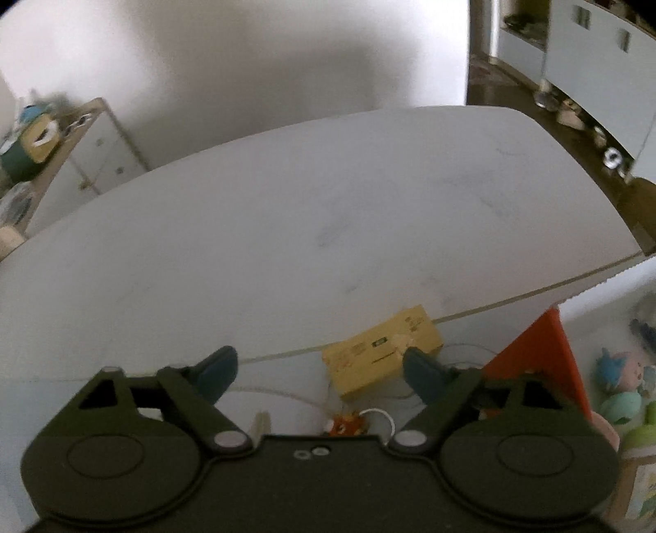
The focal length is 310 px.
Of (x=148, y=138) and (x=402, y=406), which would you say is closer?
(x=402, y=406)

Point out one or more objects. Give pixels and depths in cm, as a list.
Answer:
- plain pale wall (245,53): 68.6 cm
- white tabletop (328,213): 26.6 cm
- white cabinet (94,160): 62.0 cm

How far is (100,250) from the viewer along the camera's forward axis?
0.980 ft

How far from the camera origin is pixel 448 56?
30.54 inches

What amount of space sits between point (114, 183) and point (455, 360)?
3.118 feet

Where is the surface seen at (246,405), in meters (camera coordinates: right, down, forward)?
(-0.053, 0.082, 0.192)

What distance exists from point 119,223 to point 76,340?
0.153m

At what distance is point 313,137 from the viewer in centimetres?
32.7

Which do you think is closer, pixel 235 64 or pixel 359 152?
pixel 359 152

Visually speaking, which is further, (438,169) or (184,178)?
(184,178)

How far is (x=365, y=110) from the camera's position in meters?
0.936

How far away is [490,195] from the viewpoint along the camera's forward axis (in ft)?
0.825

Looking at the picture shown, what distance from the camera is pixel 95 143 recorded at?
2.020ft

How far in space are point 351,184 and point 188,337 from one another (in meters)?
0.200

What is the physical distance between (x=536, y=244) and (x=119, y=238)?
1.427 ft

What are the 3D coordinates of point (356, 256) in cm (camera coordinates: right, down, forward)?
(2.4, -2.2, 24.0)

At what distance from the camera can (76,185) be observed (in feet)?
1.785

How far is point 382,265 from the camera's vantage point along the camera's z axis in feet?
0.763
